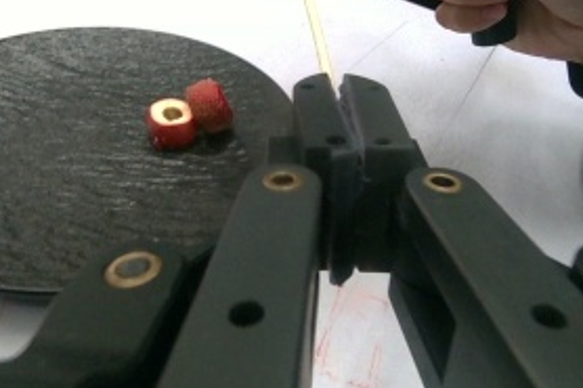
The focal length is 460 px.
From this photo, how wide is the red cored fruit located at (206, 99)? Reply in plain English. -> Maybe 1.8 cm.
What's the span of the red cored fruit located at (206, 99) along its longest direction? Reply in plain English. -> Roughly 2.9 cm at its longest.
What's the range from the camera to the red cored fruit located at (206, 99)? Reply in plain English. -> Roughly 24.7 cm.
